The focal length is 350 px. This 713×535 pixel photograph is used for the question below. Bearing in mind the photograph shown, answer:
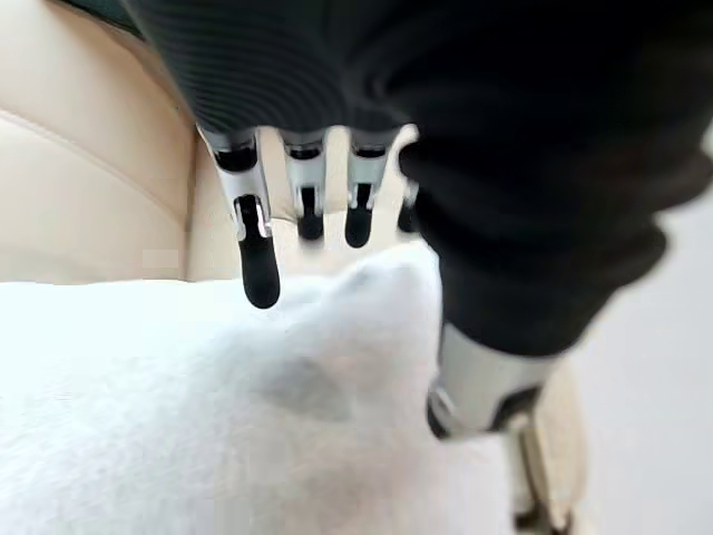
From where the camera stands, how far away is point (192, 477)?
3.91 inches

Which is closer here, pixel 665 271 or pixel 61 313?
pixel 61 313

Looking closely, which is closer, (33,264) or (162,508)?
(162,508)

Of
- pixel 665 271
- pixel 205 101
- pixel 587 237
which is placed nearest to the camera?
pixel 587 237

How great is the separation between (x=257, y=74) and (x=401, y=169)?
3.2 centimetres

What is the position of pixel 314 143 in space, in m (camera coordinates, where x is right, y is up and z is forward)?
(-0.016, 0.049, 0.119)

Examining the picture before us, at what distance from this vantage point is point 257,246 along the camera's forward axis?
0.457ft

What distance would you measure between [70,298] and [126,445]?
3.60 inches

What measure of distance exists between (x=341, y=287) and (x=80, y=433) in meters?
0.105

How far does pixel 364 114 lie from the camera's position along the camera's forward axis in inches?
3.11

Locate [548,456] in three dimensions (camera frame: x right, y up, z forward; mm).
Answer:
(182, -166, 344)

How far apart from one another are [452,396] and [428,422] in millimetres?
28

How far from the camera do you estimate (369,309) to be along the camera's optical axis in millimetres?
147

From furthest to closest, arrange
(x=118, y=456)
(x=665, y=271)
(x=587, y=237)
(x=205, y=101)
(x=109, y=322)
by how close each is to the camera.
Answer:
(x=665, y=271) > (x=109, y=322) > (x=118, y=456) > (x=205, y=101) > (x=587, y=237)

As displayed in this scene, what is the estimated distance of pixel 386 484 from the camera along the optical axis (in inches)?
5.02

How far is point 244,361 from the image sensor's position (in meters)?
0.133

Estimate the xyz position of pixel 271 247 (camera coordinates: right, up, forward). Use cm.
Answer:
(-3.7, 1.6, 14.2)

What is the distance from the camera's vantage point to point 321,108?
7.6cm

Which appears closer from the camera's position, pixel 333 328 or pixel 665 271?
pixel 333 328

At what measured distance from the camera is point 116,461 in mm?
99

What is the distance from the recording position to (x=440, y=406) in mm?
99

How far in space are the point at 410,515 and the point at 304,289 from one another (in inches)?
4.12

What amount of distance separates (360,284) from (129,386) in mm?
93
